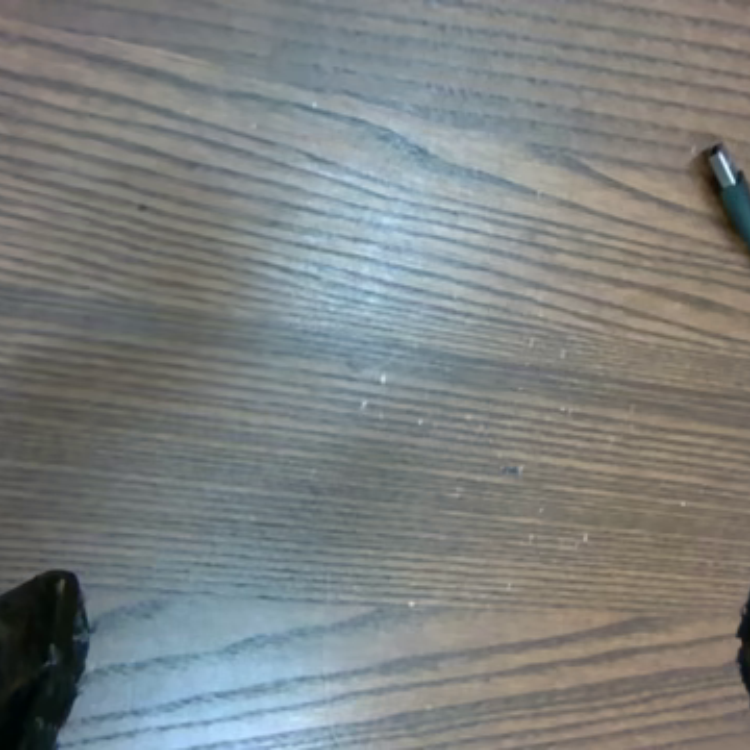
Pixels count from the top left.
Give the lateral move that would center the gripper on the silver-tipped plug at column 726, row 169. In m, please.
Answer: Right: 0.108 m
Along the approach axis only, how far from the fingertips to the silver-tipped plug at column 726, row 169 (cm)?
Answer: About 18.0 cm
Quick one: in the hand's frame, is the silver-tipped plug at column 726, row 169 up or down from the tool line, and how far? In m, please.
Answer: Up: 0.032 m
